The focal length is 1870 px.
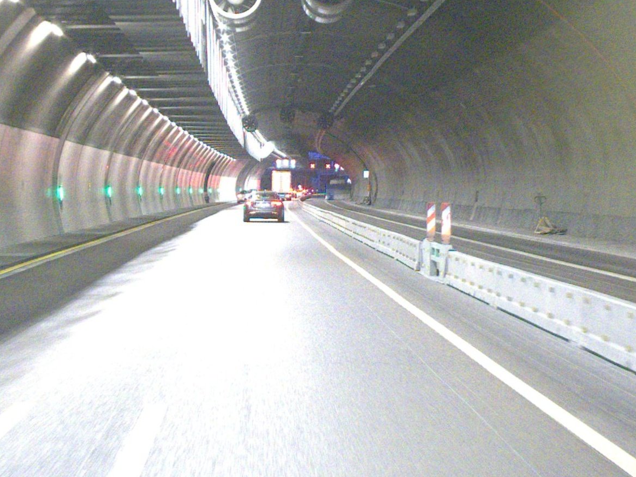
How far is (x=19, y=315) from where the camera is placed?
2173 centimetres

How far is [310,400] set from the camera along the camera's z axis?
44.1ft

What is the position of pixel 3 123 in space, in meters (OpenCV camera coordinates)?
(-7.19, -2.61, 42.59)

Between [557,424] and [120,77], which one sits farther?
[120,77]

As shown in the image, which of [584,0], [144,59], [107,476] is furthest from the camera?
[144,59]

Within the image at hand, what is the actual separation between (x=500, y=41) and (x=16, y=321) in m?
43.9

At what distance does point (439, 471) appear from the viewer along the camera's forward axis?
10102mm

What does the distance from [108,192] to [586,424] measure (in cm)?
6055

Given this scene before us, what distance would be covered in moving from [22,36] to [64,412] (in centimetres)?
2701

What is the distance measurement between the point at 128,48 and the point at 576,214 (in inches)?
787

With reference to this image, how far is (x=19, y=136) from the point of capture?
45.8m

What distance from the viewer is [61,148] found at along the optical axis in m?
55.1

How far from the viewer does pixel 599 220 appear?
5893cm

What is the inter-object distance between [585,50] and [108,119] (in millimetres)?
19784

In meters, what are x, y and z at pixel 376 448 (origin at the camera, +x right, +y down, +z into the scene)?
(0.34, 1.22, 10.98)

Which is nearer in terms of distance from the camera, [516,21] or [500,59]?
[516,21]

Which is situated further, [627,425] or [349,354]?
[349,354]

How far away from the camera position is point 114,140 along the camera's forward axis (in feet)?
231

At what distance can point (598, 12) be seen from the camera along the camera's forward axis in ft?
155

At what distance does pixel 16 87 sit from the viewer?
4235 cm

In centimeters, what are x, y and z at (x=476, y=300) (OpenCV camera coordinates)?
(213, 82, 2516)

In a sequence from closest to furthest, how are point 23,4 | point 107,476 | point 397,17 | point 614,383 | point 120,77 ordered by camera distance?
point 107,476 < point 614,383 < point 23,4 < point 120,77 < point 397,17

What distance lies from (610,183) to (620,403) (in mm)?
45656
